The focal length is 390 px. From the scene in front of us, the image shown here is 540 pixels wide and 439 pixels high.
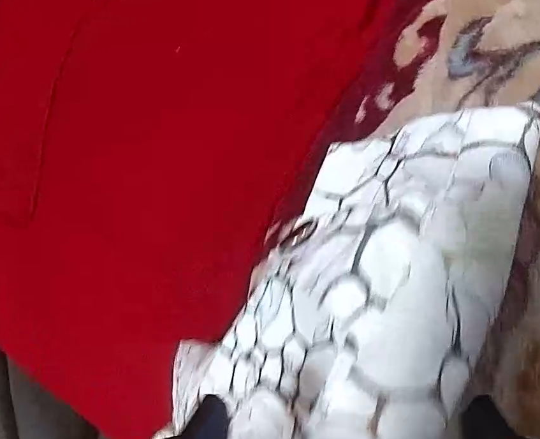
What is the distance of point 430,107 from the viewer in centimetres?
17.9

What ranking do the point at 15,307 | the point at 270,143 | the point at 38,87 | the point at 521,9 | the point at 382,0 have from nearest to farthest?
1. the point at 521,9
2. the point at 382,0
3. the point at 270,143
4. the point at 38,87
5. the point at 15,307

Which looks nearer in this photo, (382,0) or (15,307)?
(382,0)

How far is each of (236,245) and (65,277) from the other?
25.0 centimetres

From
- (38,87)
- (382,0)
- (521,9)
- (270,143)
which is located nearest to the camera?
(521,9)

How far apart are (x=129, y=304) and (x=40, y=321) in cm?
18.4

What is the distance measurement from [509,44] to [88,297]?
0.47 meters

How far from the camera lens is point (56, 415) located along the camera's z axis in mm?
571

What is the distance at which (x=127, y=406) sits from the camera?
46.0 centimetres

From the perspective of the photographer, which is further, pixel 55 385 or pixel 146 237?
pixel 55 385

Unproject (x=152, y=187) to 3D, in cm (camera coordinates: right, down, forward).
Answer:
(-11.3, -3.3, 37.0)

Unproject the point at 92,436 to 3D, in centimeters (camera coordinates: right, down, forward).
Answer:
(-32.0, 34.3, 55.3)

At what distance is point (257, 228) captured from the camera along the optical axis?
337mm

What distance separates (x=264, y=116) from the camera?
12.29 inches

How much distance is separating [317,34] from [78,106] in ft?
0.84

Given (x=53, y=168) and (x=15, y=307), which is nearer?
(x=53, y=168)

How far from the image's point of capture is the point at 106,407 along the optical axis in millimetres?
477

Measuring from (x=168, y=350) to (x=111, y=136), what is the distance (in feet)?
0.77

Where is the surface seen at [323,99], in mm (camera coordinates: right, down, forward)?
(37, -91, 289)

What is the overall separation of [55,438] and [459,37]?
2.742ft

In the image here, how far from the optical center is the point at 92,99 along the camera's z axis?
14.57 inches

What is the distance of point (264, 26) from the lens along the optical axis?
295 mm

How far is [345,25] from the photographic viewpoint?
0.27m
